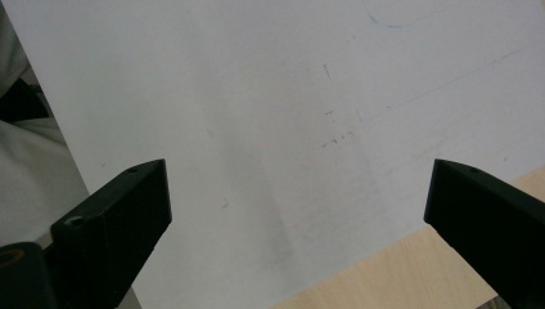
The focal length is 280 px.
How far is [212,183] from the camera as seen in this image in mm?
248

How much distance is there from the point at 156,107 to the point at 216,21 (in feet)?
0.312

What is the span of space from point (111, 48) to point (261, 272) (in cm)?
23.6

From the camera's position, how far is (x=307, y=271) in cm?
25.7

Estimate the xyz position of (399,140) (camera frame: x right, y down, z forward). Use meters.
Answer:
(0.125, -0.013, 0.274)

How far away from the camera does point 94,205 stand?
66 millimetres

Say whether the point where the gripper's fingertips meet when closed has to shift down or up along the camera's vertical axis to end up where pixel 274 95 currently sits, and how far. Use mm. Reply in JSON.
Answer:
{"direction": "up", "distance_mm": 60}

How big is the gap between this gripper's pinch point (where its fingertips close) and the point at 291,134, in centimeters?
14.9

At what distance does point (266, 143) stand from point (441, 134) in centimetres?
17.8

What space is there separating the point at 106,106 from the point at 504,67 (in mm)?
396

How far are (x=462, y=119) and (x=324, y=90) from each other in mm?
149

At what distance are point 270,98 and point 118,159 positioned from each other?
14.2cm

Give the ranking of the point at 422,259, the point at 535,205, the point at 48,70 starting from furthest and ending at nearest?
the point at 422,259
the point at 48,70
the point at 535,205

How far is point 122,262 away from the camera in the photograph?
0.070m

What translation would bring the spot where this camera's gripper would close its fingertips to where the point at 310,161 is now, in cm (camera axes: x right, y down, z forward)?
(2.7, 0.0, 14.9)

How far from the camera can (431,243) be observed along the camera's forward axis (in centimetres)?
27.6

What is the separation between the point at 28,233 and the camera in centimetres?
34.2

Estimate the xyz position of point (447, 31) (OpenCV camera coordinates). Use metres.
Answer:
(0.182, -0.126, 0.286)

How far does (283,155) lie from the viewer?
0.258 metres

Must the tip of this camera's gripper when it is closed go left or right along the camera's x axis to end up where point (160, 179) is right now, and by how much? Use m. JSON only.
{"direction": "left", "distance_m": 0.045}

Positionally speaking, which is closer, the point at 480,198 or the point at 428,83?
the point at 480,198

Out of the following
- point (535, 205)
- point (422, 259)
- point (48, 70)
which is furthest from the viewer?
point (422, 259)

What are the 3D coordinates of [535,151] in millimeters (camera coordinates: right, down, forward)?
(281, -3, 296)

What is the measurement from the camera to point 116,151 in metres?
0.238

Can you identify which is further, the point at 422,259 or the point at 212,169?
the point at 422,259

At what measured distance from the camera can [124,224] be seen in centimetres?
7.1

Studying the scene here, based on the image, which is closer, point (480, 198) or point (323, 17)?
point (480, 198)
